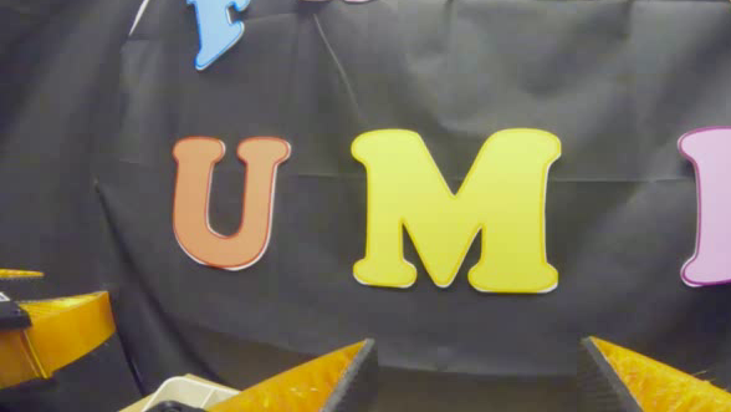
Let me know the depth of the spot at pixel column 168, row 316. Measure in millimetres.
Approx. 885 millimetres.
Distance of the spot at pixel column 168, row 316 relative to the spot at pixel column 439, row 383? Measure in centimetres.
Approx. 65.7 centimetres.
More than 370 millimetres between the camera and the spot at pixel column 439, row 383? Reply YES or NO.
YES.
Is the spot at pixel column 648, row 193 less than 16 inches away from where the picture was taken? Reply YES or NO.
NO.
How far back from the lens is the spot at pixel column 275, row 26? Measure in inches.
Approx. 31.1 inches.
